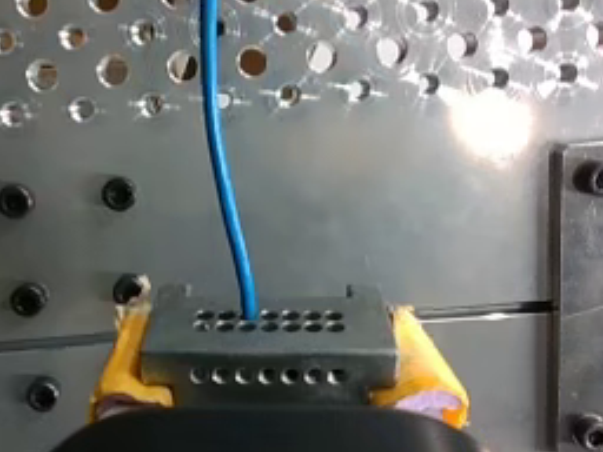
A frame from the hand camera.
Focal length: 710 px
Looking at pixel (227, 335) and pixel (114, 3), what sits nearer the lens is pixel (227, 335).
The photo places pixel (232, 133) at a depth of 8.1 inches.
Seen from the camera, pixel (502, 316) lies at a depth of 8.9 inches.
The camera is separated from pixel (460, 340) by 8.9 inches.
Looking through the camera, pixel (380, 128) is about 8.3 inches away.
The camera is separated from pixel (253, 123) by 8.1 inches.
